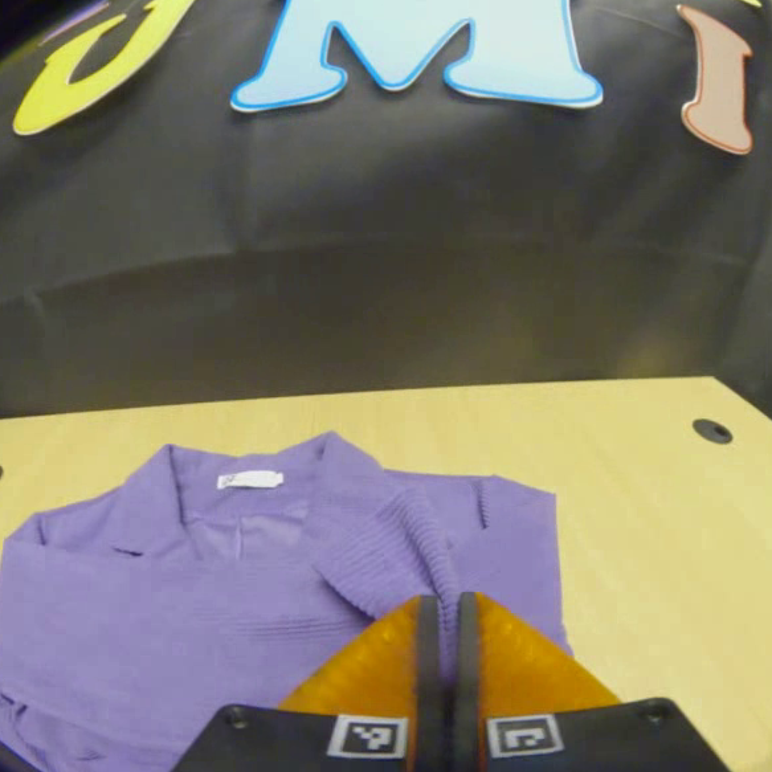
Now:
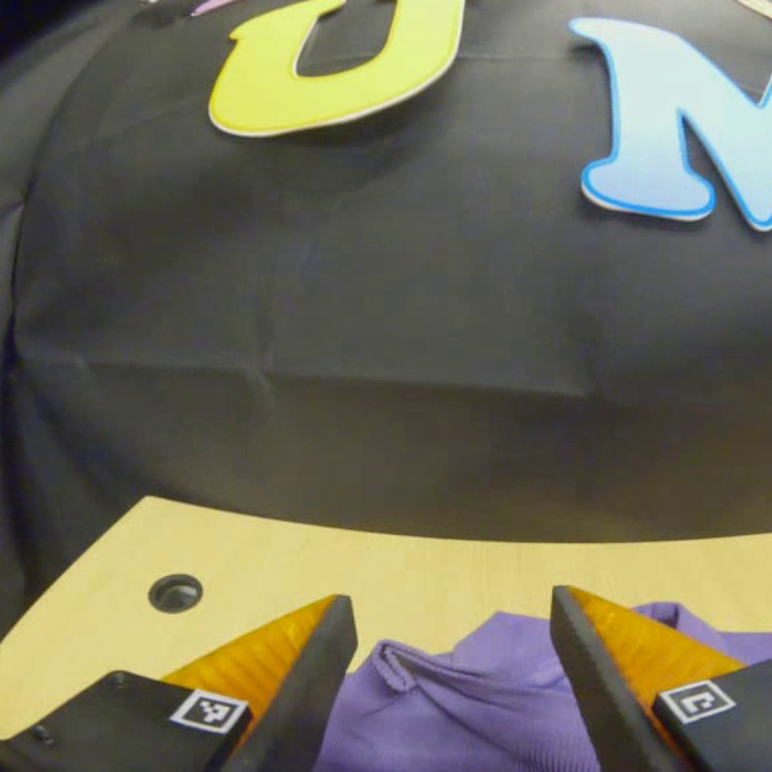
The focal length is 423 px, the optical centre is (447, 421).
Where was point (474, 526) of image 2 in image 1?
[196, 393]
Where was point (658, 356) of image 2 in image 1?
[302, 213]
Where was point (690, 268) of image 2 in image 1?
[323, 134]
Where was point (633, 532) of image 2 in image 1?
[337, 385]
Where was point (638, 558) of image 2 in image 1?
[338, 407]
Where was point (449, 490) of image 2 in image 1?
[168, 362]
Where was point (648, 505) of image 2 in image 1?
[339, 354]
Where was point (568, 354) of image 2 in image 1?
[225, 227]
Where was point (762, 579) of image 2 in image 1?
[477, 423]
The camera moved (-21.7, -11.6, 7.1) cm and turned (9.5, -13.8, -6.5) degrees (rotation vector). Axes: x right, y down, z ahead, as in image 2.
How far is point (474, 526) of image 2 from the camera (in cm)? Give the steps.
In image 1: (196, 393)
Lens distortion: too large to triangulate
Depth by eye ≈ 44.5 cm
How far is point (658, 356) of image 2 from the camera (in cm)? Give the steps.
In image 1: (302, 213)
Lens distortion: too large to triangulate
Depth by eye ≈ 34.4 cm
